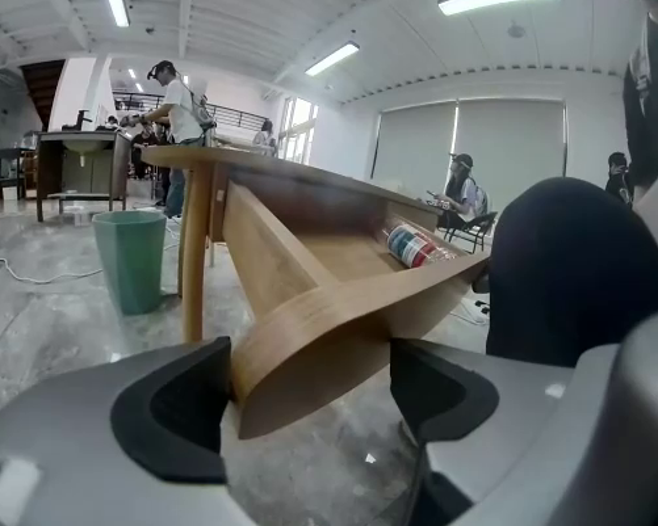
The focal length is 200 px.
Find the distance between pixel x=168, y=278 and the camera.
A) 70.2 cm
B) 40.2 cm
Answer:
A
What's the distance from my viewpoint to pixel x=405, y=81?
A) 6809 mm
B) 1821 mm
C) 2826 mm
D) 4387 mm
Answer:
C
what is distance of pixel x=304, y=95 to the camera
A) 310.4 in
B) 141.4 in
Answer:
B
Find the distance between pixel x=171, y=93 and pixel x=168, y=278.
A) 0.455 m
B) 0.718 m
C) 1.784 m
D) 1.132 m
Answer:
C
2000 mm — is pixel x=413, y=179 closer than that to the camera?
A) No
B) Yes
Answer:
A
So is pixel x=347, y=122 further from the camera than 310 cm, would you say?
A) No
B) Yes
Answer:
B
